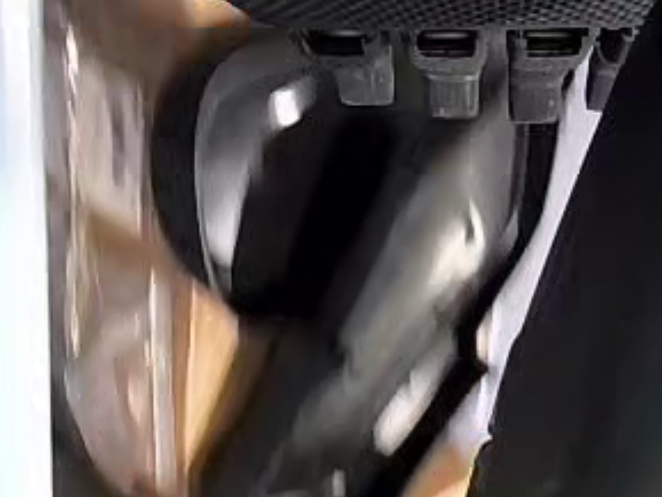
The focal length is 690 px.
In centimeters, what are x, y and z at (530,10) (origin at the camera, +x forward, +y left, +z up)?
(8.2, -2.4, 3.0)

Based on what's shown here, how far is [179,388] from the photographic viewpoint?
0.375 m

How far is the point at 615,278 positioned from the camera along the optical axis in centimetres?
6.4

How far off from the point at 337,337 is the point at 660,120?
0.969 feet

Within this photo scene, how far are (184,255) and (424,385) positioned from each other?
0.154m

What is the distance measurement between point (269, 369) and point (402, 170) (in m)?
0.118

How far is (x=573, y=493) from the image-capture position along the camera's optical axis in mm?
75

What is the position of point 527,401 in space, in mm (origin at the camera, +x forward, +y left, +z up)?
(80, -23, -18)

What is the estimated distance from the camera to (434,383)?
0.411m

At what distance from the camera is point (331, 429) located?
369 millimetres

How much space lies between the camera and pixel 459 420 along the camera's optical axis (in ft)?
1.406

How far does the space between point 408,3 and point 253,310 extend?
0.279 meters

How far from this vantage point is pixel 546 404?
76 millimetres

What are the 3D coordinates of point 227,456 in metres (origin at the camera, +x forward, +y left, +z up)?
(0.381, 0.046, -0.101)

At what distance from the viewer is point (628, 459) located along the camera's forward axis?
0.226 ft

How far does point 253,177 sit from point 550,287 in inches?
10.01

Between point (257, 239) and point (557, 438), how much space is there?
10.52 inches

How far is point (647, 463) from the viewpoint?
0.068 meters
